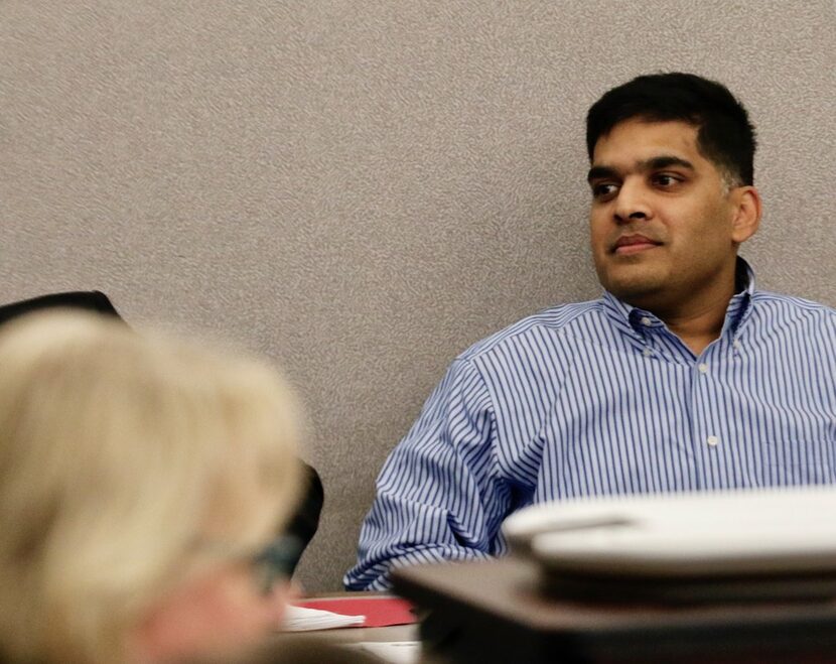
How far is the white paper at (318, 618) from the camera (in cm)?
335.7
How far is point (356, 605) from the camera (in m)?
3.42
